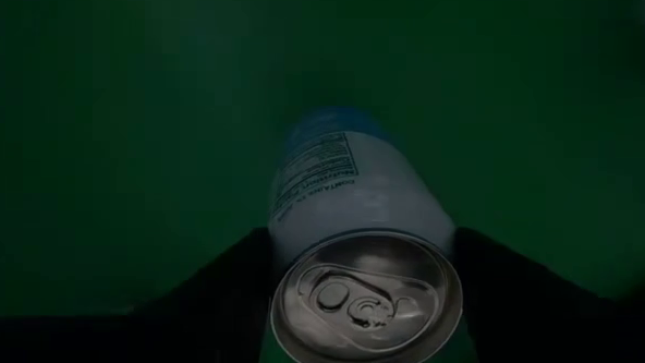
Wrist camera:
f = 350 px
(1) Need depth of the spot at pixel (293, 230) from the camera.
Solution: 3.6 inches
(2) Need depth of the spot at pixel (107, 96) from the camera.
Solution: 8.5 inches
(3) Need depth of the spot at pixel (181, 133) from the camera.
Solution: 8.8 inches
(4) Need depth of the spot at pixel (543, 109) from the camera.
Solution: 8.8 inches
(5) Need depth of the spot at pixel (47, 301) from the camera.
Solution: 9.9 inches
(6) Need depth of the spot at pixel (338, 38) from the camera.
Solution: 8.2 inches
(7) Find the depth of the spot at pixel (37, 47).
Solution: 8.2 inches
